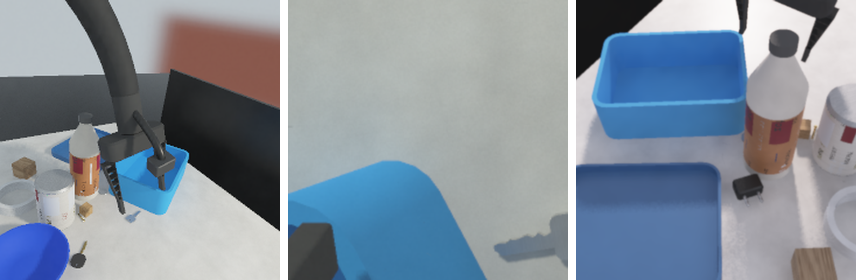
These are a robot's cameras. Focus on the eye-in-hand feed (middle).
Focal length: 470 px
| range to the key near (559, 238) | 18.4 cm |
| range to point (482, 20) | 18.9 cm |
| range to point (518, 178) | 19.1 cm |
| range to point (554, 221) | 18.4 cm |
